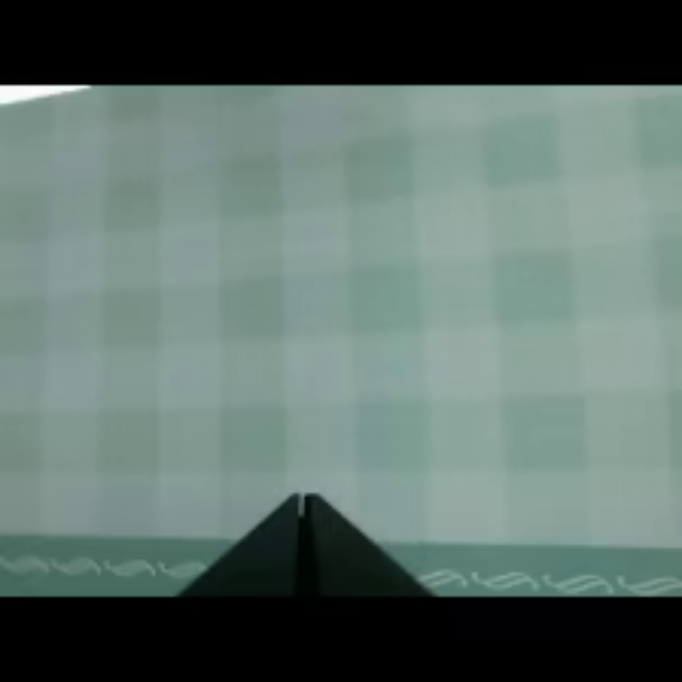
Checking: how far is the spot at pixel x=150, y=506 from my camera right now?
Answer: 417 millimetres
Quick one: depth of the spot at pixel x=266, y=528?
Answer: 167 millimetres
is the spot at pixel x=132, y=470 further away than 300 millimetres from cam
(Y/N)
Answer: Y
Give me the range from the camera to the spot at pixel x=351, y=494.
Answer: 389 millimetres
Determine the distance from the spot at pixel x=351, y=494 to the spot at pixel x=150, y=506.
Answer: 122 millimetres
Please report the distance between the lens and the spot at pixel x=44, y=555.
Answer: 440 millimetres
Find the distance between the spot at pixel x=272, y=199 and the camera.
Answer: 427 millimetres
